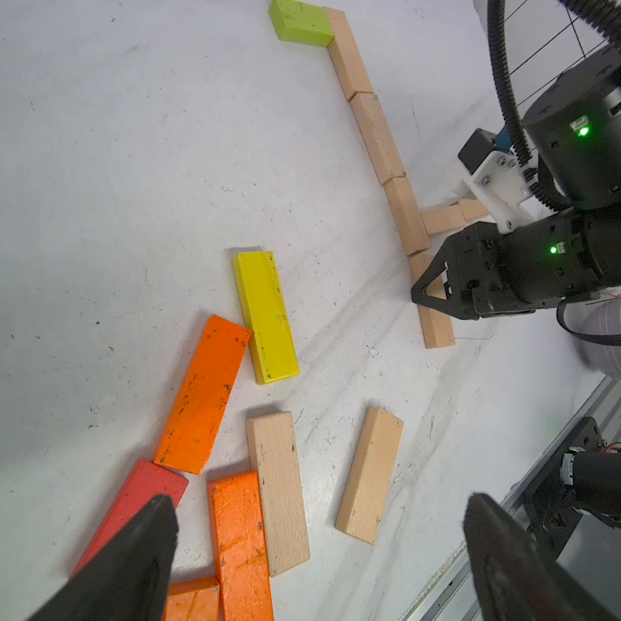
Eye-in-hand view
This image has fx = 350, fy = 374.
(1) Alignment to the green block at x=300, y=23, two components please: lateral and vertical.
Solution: Left: 0.011 m, then up: 0.167 m.
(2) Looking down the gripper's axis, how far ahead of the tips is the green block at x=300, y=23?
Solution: Approx. 0.347 m.
